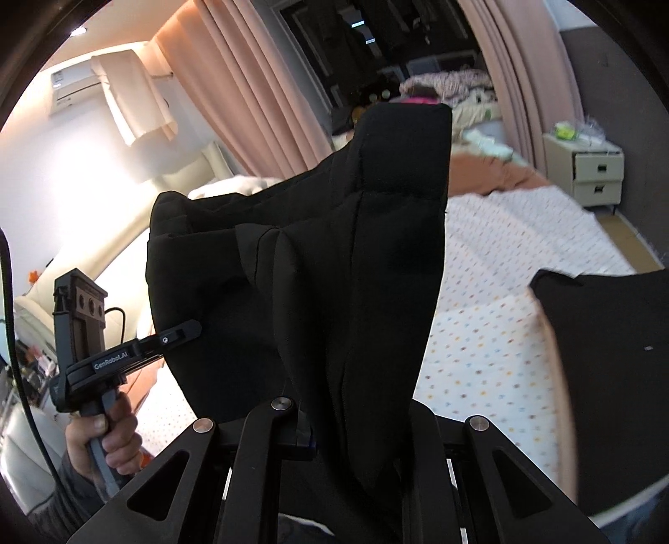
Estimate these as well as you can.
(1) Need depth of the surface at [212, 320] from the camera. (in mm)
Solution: I'd say 210 millimeters.
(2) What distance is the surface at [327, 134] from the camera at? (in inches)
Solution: About 60.8 inches.
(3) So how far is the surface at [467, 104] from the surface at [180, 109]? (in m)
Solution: Roughly 2.048 meters in a straight line.
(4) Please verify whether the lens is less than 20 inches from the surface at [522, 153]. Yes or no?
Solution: no
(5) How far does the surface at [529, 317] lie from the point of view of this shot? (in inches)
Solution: It's roughly 13.7 inches from the lens.
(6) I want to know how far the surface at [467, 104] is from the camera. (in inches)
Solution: About 45.1 inches.
